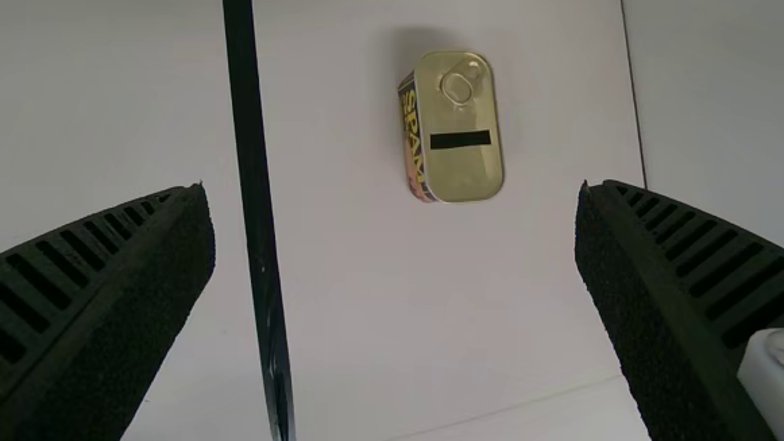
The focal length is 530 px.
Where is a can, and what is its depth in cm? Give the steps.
Location: (454, 163)
Edge pixels: (443, 52), (457, 201)
Span in pixels = sqrt((457 - 443)^2 + (201 - 52)^2) = 150 px
Physical span ≈ 9.8 cm
Distance from the camera = focal length * physical span / span in pixels = 530 * 9.8 / 150 = 34.6 cm
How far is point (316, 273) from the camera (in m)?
0.353
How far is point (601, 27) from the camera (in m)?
0.445
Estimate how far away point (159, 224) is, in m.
0.096
